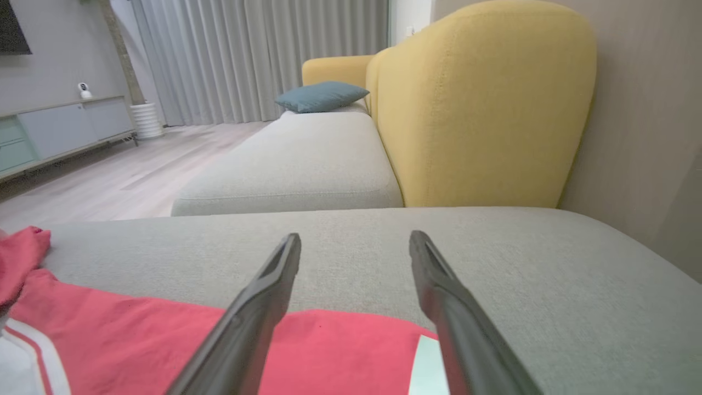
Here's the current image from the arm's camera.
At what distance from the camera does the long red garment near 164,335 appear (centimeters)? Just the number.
19.8
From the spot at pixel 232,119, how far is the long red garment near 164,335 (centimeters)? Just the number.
403.0
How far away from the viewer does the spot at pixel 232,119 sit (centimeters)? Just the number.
365.6
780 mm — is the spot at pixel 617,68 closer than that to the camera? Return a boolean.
true
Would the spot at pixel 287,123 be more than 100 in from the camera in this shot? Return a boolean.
false
